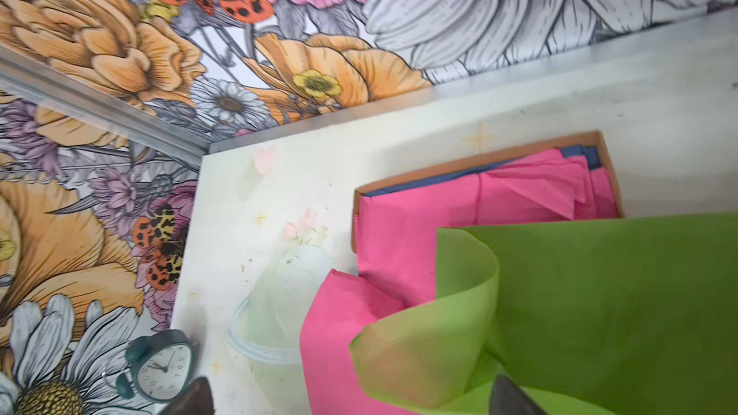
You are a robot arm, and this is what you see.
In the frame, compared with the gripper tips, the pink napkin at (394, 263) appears higher.
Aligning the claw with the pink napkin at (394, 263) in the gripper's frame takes 4.0 centimeters to the right and 8.7 centimeters down.
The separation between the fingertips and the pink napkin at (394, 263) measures 20.8 centimeters.
